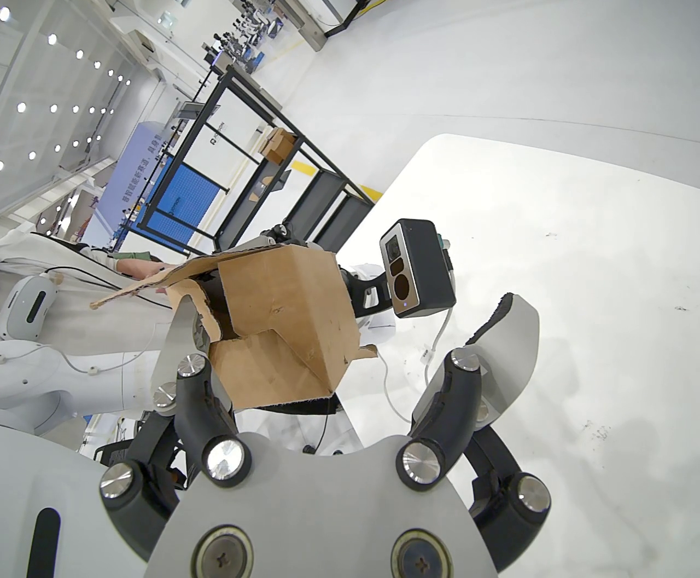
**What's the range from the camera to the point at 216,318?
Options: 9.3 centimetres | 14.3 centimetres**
14.3 centimetres

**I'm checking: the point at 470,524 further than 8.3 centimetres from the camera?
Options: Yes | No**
No

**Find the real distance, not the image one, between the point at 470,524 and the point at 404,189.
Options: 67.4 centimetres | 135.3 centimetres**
67.4 centimetres

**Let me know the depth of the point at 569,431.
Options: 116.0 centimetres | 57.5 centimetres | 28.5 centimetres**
28.5 centimetres

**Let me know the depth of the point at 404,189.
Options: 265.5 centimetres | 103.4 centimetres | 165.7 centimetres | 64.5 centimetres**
64.5 centimetres

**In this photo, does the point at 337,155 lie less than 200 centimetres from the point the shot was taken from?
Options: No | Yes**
No

